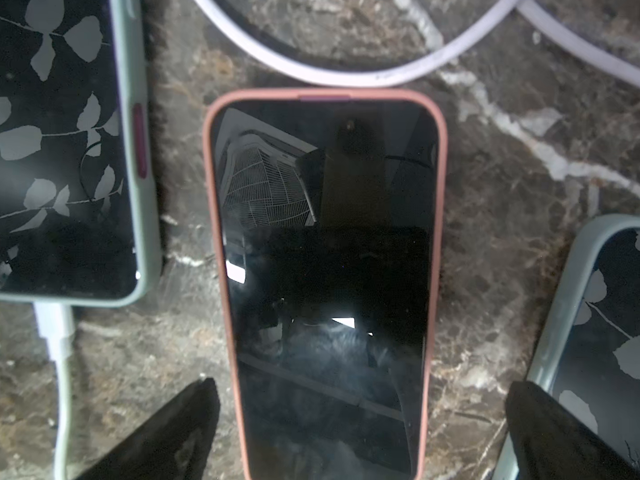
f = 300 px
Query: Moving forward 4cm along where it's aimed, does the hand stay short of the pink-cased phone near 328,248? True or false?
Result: false
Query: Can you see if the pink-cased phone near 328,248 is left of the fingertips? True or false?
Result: true
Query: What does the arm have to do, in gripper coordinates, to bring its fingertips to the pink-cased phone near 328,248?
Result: left by 1.1cm; up by 3.3cm; forward by 2.6cm
